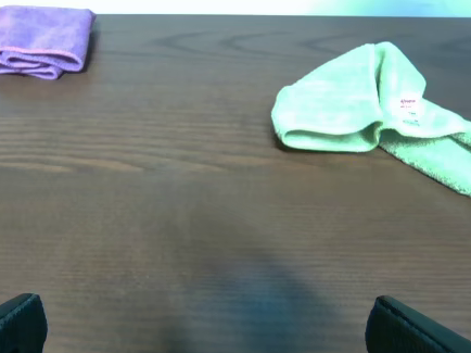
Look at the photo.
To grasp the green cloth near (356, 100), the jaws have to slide right.
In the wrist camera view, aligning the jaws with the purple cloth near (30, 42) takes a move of twenty centimetres left and five centimetres up.
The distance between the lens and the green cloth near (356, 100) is thirty-one centimetres.
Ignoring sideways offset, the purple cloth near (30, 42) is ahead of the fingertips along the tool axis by thirty-six centimetres.
